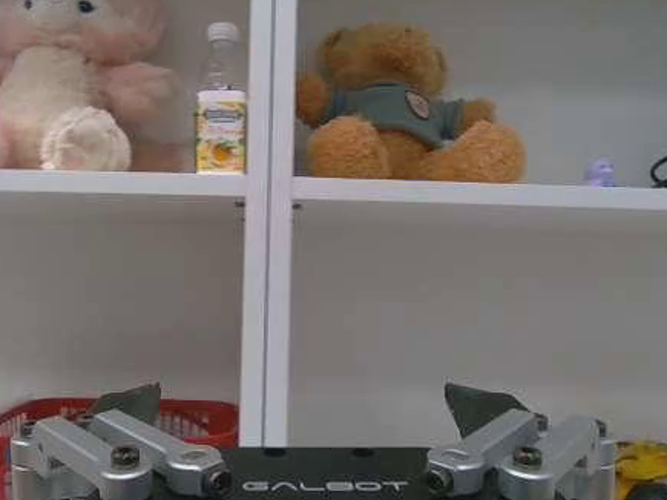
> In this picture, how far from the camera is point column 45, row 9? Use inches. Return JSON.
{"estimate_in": 22.9}
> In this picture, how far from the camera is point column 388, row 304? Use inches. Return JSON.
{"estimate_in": 29.1}
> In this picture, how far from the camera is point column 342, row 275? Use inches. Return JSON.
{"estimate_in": 28.9}
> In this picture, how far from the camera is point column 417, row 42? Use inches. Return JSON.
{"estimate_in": 25.3}
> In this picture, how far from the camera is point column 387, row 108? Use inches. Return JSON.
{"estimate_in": 24.6}
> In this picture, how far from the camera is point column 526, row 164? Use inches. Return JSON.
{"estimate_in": 30.7}
